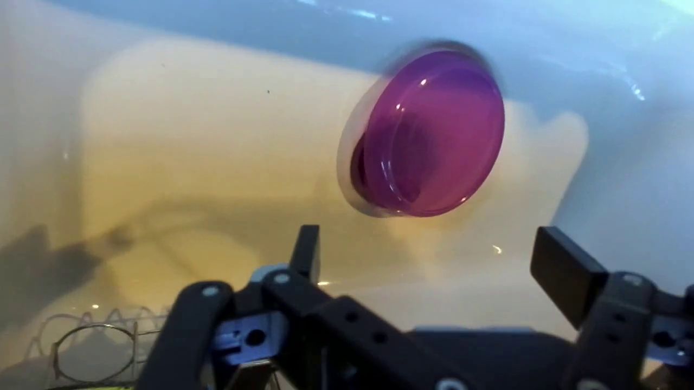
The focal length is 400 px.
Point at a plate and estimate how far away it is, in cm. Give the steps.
Pixel: (444, 136)
Opposite edges: (398, 213), (468, 57)
Size in pixels = sqrt((468 - 398)**2 + (213 - 57)**2) = 171 px
True size ~ 17.7 cm
Distance = focal length * true size / size in pixels = 400 * 17.7 / 171 = 41.4 cm
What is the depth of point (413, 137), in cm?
40.5
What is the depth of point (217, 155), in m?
0.36
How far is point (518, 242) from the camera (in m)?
0.60
